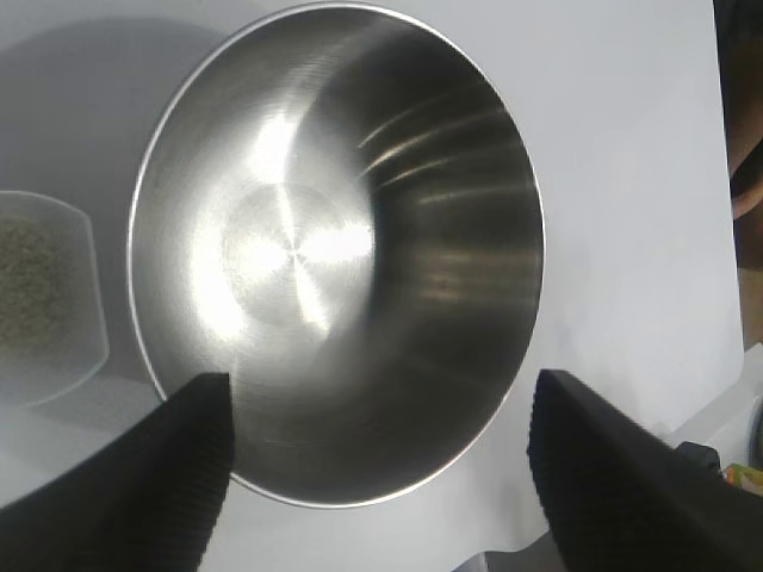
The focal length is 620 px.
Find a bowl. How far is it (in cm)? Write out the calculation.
Pixel: (54, 342)
Opposite edges: (54, 199), (54, 397)
Size in the image = 397 - 199 = 198 px
True size ≈ 9.2 cm
Depth = focal length × true size / size in the image = 620 × 9.2 / 198 = 28.8 cm
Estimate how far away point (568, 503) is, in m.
0.10
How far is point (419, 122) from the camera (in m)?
0.32
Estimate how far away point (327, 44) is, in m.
0.28
